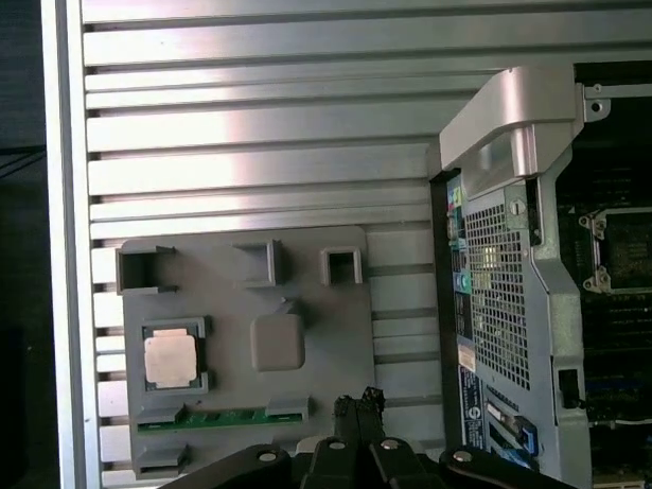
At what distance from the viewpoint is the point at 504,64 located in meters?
0.389

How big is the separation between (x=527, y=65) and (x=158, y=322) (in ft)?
1.334

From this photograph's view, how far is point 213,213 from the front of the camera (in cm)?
38.2

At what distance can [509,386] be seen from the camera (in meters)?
0.262

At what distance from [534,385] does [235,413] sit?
9.59 inches

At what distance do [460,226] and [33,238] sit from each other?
1.300 metres

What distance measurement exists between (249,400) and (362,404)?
9.24 inches

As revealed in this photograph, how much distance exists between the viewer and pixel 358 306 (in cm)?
37.4

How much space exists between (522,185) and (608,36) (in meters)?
0.277

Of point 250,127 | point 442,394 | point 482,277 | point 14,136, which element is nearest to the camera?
point 482,277

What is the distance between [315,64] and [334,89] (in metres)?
0.029

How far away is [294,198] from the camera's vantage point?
38.4 centimetres

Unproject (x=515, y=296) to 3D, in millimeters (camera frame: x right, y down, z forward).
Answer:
(114, 31, 249)

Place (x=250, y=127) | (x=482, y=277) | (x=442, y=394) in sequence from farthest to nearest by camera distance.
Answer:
(x=250, y=127), (x=442, y=394), (x=482, y=277)

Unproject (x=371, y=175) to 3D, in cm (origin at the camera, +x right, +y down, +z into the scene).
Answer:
(4.2, -6.3, 38.5)

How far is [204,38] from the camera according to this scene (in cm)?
38.8

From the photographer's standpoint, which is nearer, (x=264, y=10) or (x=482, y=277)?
(x=482, y=277)

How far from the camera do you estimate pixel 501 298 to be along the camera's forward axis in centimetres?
26.9

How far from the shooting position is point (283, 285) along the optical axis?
0.373m

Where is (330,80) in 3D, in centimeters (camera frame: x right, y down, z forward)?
(0.4, -15.1, 38.7)

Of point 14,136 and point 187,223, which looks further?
point 14,136

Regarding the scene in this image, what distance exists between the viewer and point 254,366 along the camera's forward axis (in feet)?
0.766
